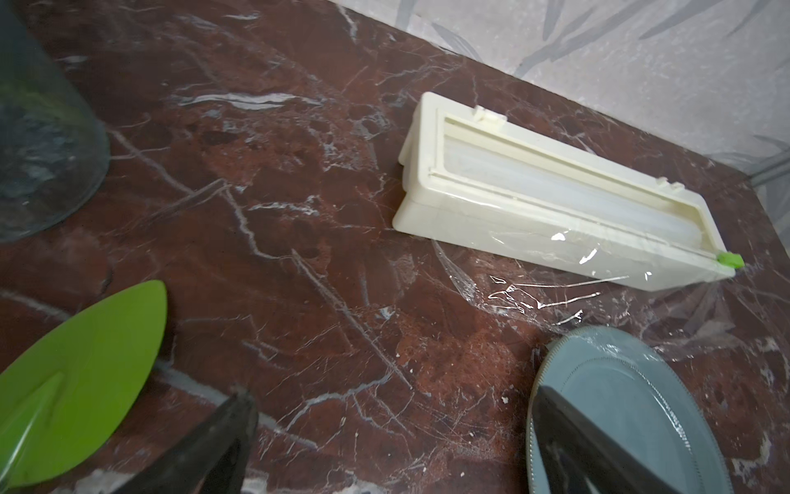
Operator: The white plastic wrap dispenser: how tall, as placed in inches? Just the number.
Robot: 3.1
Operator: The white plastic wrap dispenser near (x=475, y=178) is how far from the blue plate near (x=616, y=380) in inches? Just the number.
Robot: 9.2
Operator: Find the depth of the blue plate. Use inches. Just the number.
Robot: 10.5
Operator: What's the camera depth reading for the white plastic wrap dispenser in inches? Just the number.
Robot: 8.6
